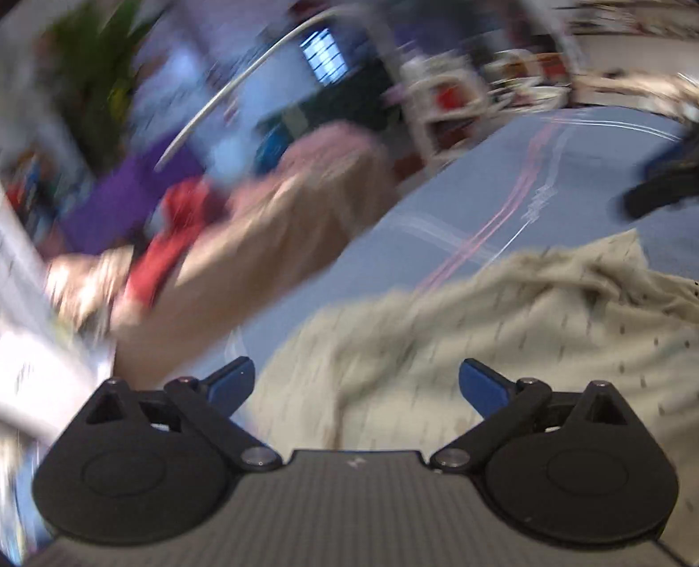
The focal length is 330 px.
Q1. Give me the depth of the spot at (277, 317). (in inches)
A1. That's 17.7 inches.

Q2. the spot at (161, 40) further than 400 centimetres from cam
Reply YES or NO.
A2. NO

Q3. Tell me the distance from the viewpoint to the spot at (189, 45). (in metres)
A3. Estimated at 2.479 metres.

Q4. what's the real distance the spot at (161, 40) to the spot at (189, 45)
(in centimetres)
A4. About 34.2 centimetres, straight-line.

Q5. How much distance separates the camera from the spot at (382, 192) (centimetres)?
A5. 124.5 centimetres, roughly.

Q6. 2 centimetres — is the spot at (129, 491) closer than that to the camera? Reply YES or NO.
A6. NO

